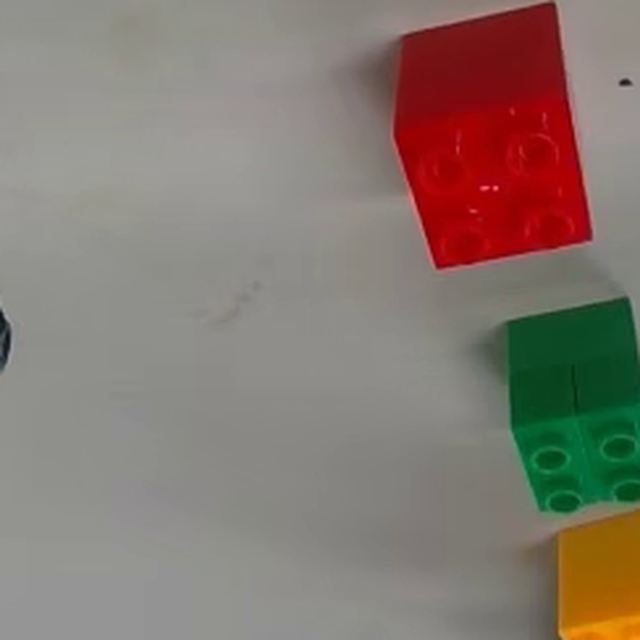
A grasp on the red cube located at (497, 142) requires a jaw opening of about 3 centimeters.
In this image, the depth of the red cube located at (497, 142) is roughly 18 centimeters.
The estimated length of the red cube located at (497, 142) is 4 centimeters.
